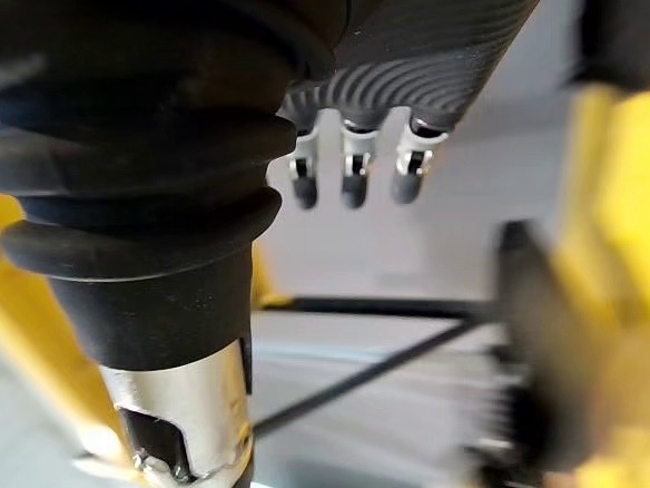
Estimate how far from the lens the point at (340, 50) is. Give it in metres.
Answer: ~0.078 metres
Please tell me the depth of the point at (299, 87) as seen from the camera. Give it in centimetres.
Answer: ~7.6 centimetres
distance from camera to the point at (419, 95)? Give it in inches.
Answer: ~3.9 inches
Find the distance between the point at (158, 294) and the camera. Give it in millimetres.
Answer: ~57 millimetres
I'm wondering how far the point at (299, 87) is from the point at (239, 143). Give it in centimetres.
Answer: ~2.9 centimetres
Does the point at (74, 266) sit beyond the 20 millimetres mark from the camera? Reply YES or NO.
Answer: YES
